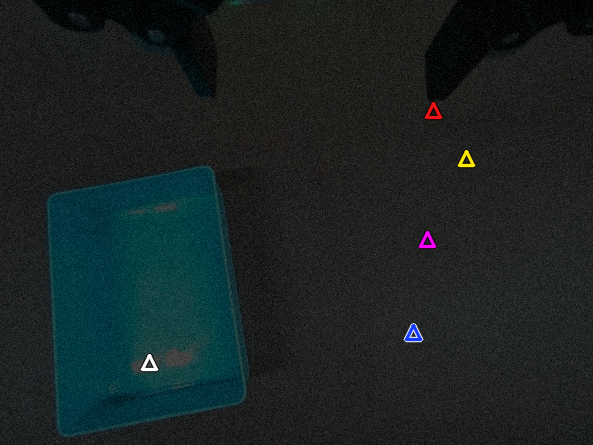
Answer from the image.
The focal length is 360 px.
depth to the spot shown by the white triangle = 56.0 cm
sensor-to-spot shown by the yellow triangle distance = 61.5 cm
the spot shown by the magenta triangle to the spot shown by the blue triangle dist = 15.0 cm
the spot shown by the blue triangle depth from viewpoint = 56.2 cm
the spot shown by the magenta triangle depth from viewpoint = 58.9 cm
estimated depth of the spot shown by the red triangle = 63.3 cm
